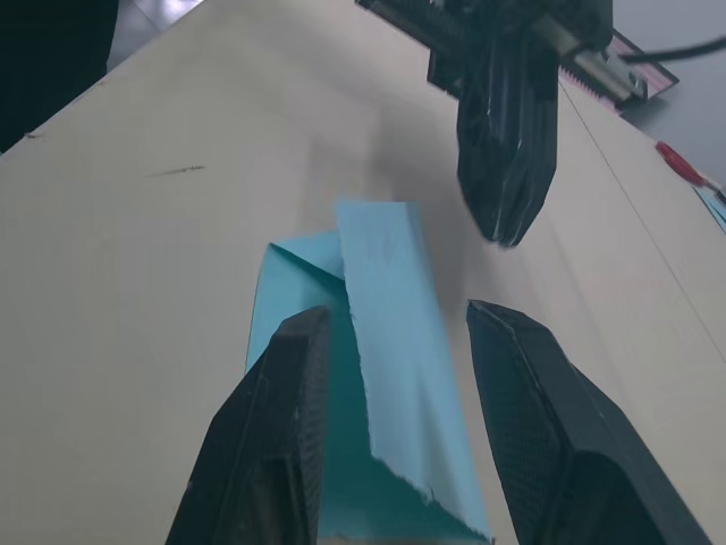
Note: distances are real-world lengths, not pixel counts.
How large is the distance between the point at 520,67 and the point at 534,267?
0.136 m

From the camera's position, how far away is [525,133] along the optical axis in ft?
0.445

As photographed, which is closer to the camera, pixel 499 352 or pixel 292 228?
pixel 499 352

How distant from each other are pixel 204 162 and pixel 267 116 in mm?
50

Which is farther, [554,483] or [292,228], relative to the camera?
[292,228]

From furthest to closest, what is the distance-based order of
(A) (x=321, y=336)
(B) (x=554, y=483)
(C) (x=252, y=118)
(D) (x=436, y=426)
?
(C) (x=252, y=118), (D) (x=436, y=426), (A) (x=321, y=336), (B) (x=554, y=483)

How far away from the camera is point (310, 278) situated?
156 millimetres

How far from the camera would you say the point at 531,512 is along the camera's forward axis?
0.222 feet

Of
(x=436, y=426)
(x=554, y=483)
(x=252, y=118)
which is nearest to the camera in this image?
(x=554, y=483)

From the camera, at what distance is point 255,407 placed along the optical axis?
0.065 meters

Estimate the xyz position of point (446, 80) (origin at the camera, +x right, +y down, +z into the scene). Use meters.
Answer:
(0.033, -0.076, 0.179)

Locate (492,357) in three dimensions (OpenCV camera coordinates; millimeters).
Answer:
(24, 17, 83)

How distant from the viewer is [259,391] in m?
0.068

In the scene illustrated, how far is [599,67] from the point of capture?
162 millimetres

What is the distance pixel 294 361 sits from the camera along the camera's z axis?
0.239ft

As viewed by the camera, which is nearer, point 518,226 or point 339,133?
point 518,226

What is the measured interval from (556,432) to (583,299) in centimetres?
23.1

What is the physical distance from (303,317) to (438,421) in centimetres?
6.1

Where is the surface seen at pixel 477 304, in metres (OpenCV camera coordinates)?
(0.025, 0.008, 0.097)

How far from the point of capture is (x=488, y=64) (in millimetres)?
146

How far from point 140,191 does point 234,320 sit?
0.180 ft

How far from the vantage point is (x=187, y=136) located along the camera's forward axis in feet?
0.564

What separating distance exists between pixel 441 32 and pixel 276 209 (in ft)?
0.296
